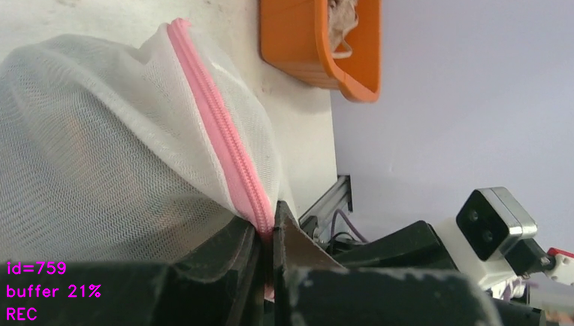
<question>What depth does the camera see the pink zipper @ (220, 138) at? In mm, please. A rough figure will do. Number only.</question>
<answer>99</answer>
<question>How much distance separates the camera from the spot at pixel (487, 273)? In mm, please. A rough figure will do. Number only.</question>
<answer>233</answer>
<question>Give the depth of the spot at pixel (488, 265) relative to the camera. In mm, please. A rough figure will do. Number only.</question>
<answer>235</answer>
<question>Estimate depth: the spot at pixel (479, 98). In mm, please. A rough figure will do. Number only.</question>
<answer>604</answer>
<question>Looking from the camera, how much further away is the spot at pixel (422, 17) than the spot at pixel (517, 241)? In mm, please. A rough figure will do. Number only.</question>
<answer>394</answer>
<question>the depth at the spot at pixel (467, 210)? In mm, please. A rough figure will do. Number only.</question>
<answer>248</answer>
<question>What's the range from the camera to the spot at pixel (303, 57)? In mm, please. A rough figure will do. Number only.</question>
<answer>392</answer>
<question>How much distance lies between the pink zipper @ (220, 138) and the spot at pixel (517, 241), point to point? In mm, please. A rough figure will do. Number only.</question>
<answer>221</answer>
